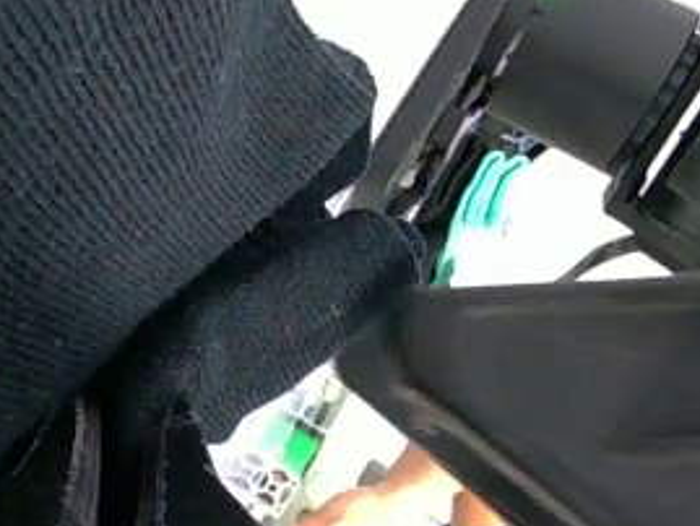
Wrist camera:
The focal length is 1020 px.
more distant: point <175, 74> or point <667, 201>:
point <667, 201>
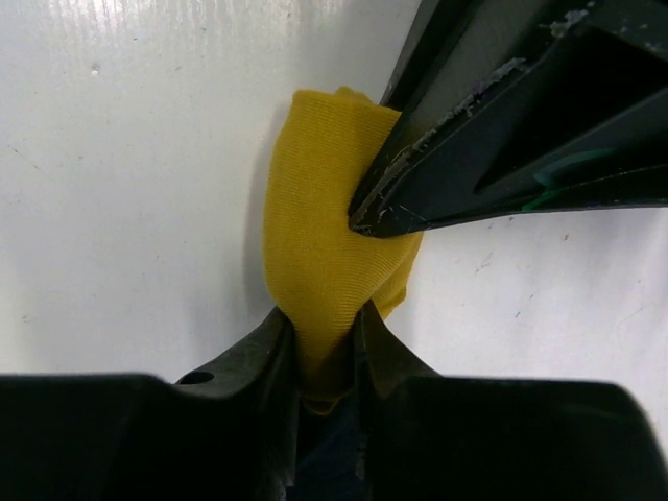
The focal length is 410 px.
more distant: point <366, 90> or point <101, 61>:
point <366, 90>
